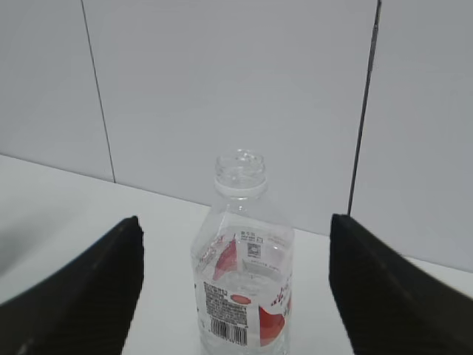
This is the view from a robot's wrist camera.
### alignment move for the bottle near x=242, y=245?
Right by 0.2 in, then down by 2.5 in.

